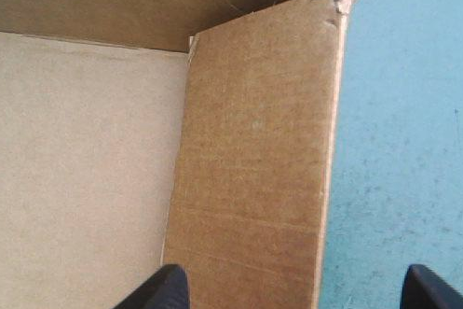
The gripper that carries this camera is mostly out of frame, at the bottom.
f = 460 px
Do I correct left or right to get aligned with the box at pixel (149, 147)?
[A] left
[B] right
A

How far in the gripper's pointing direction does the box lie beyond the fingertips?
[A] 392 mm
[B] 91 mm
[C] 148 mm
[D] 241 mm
C

